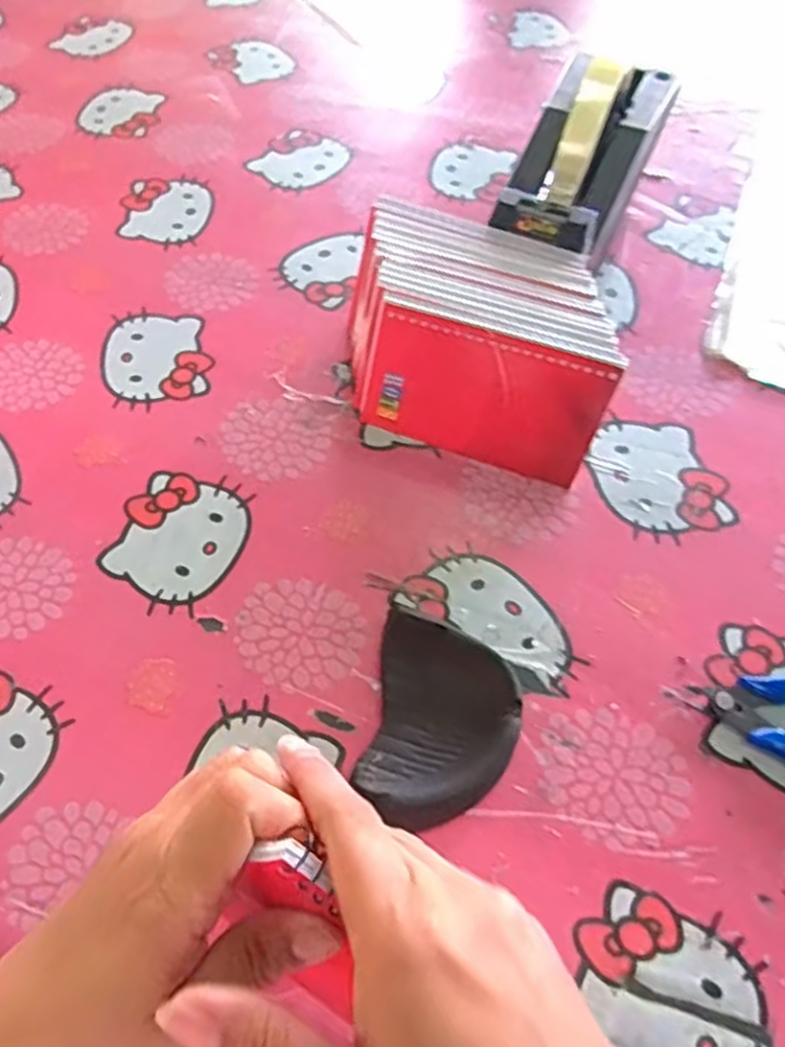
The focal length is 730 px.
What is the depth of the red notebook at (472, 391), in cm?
41.3
